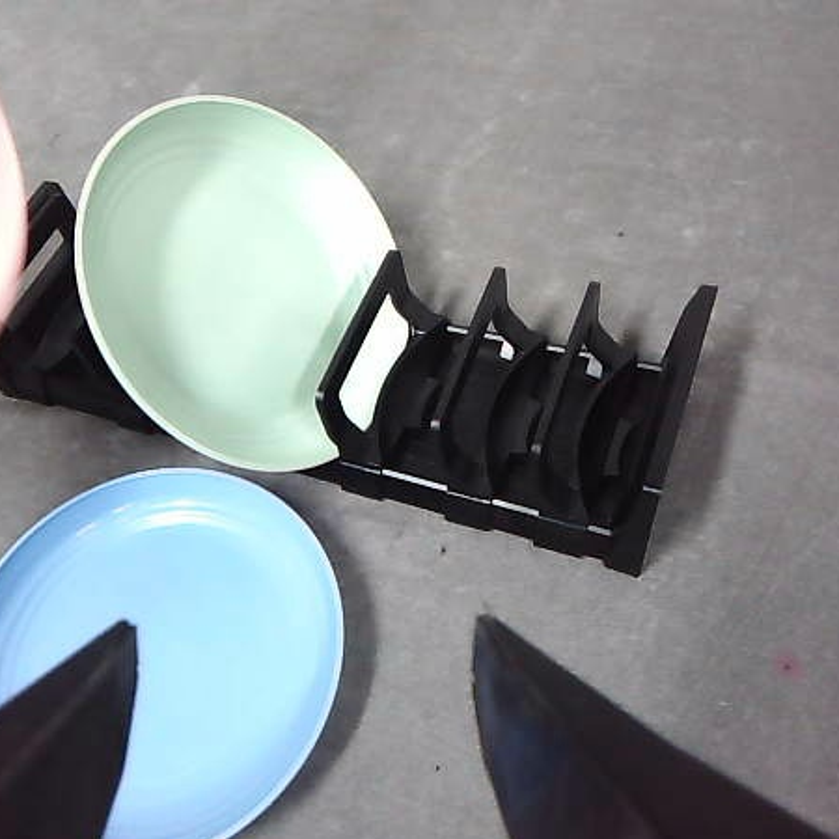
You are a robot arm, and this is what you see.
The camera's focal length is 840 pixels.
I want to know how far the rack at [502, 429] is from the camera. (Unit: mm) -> 443
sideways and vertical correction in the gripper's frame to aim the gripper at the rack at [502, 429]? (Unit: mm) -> right 106, then down 81
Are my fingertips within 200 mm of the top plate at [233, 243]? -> No
